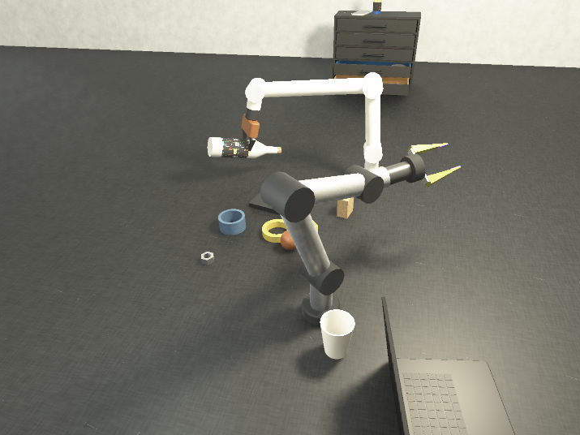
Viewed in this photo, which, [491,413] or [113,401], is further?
[113,401]

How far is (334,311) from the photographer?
103.6 centimetres

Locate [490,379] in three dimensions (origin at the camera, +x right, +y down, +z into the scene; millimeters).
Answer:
(466, 376, 962)

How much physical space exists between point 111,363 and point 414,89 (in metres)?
2.42

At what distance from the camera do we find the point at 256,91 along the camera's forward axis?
156.5 cm

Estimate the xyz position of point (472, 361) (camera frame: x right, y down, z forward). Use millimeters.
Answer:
(442, 348, 1003)

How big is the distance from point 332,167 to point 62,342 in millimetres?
1229

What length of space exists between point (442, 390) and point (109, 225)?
1.23 meters

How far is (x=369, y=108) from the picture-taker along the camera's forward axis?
1539 mm

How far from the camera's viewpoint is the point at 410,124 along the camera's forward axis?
7.409 ft

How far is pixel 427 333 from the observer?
1.09m

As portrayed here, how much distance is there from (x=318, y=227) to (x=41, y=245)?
96.0cm

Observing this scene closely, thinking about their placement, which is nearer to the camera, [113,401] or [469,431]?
[469,431]

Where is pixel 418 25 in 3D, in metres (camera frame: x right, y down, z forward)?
(0.771, -1.153, 2.526)

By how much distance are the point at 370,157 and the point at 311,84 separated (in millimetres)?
356

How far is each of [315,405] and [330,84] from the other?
3.530ft

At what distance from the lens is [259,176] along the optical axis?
1.82 m

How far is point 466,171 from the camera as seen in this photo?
1.81 meters

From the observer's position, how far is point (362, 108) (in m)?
2.48

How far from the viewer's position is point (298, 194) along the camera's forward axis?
839 millimetres
